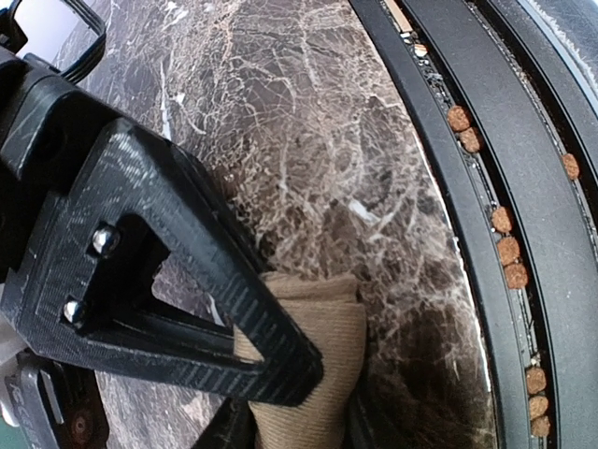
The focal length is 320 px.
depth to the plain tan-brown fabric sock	81 millimeters
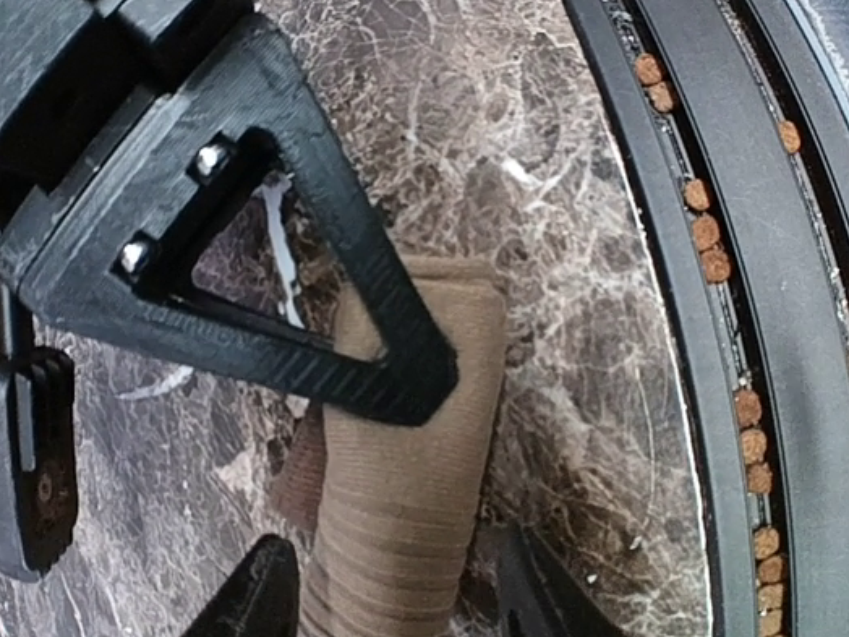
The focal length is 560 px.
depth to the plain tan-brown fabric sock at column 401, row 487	105 millimeters
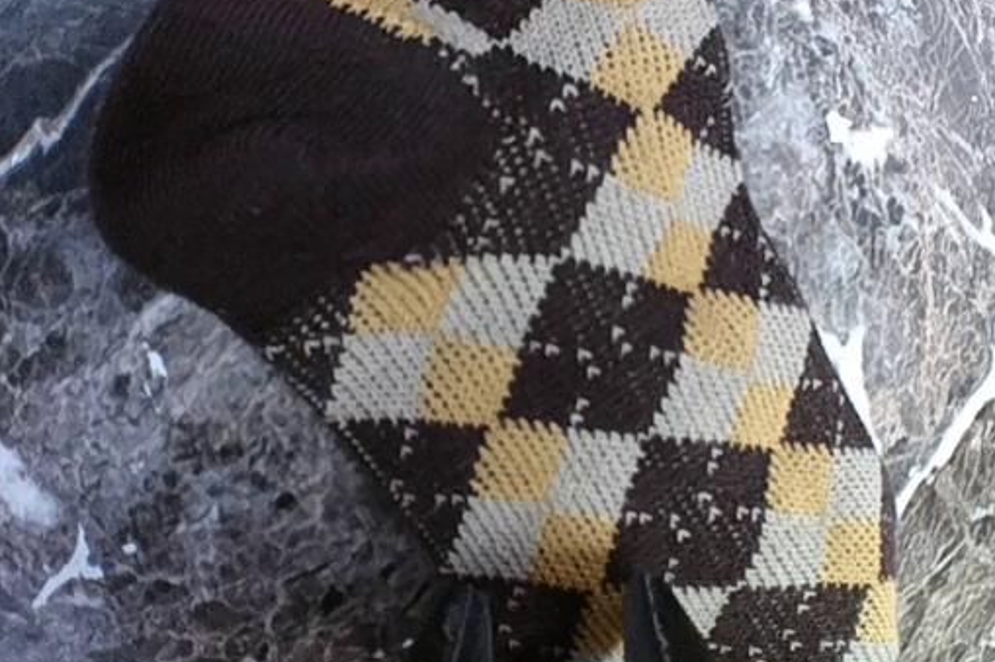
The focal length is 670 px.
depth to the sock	91 millimeters
